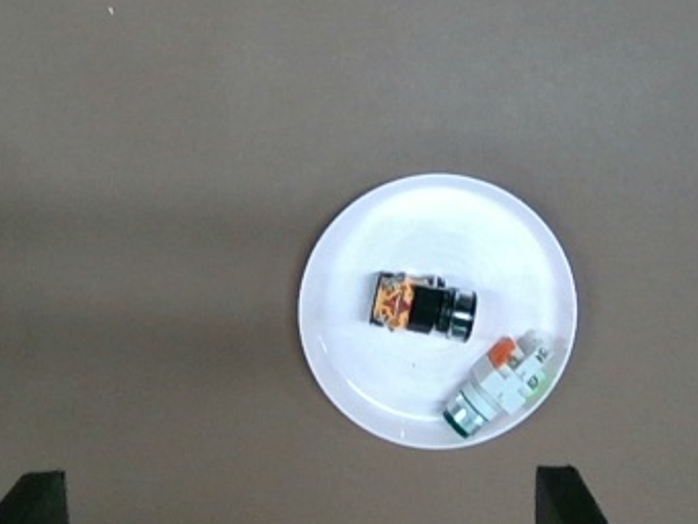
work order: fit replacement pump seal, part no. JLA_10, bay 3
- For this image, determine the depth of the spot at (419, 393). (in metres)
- 0.552 m
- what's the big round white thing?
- it's a plate.
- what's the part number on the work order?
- JLA_10
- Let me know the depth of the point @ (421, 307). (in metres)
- 0.514 m
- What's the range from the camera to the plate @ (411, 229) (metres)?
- 0.535 m
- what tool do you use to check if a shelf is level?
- a spirit level
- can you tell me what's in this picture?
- two small parts that look like panel switches, one mostly black and orange and one mostly white, are lying on a round white plate on a brownish surface, with dark gripper tips at the bottom edge.
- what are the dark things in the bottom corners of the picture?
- they look like the tips of the gripper's fingers.
